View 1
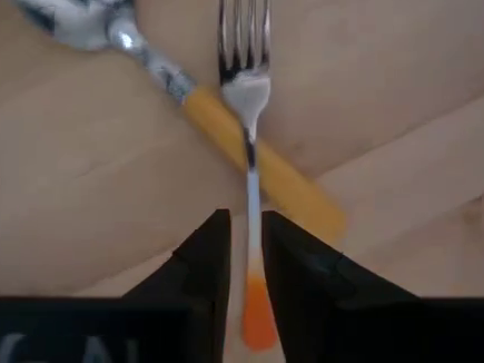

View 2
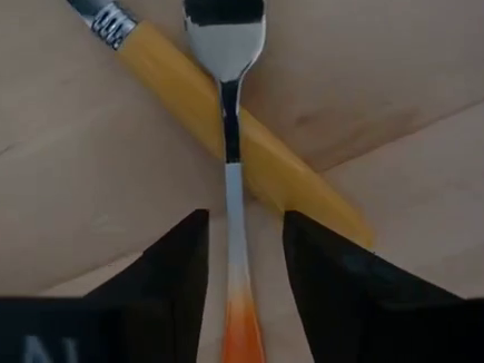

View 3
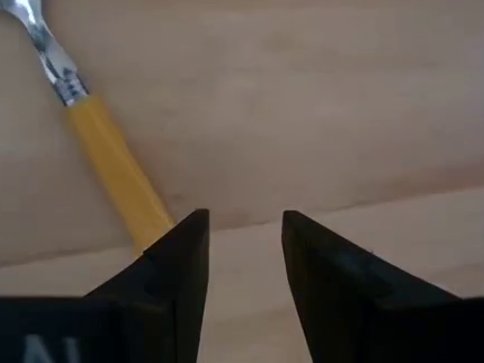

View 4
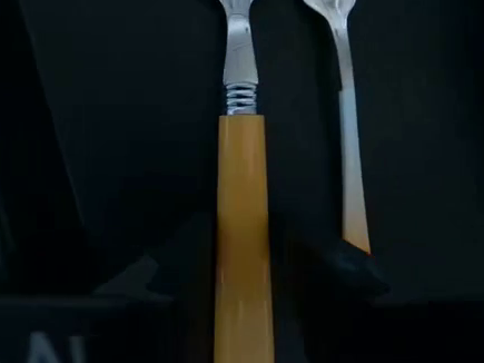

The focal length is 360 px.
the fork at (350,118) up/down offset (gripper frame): up by 3.2 cm
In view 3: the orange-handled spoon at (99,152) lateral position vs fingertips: left by 5.7 cm
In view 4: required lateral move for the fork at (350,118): right
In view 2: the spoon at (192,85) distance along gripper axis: 0.5 cm
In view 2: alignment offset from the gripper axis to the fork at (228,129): left by 0.7 cm, up by 3.0 cm
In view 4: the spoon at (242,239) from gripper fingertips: 1.1 cm
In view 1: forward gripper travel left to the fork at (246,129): 6.0 cm
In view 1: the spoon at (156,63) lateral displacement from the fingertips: left by 3.6 cm
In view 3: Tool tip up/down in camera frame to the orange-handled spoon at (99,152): up
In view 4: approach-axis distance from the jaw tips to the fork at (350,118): 0.7 cm
